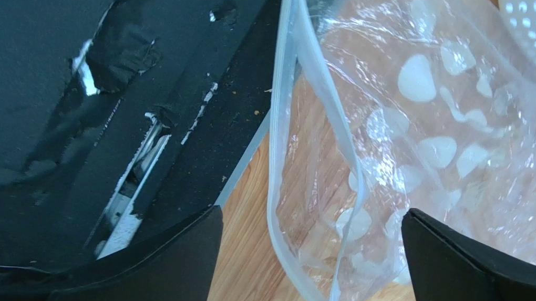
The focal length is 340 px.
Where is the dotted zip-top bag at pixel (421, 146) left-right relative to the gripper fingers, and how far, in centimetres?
Right 8.8 centimetres
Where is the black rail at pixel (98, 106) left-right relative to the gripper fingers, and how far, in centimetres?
Left 10.7 centimetres
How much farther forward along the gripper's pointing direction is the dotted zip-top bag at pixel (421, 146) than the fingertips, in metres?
0.107 metres
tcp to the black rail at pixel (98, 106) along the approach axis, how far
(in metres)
0.053 metres
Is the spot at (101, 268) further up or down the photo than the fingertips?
Down
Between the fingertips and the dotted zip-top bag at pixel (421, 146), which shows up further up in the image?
The dotted zip-top bag at pixel (421, 146)
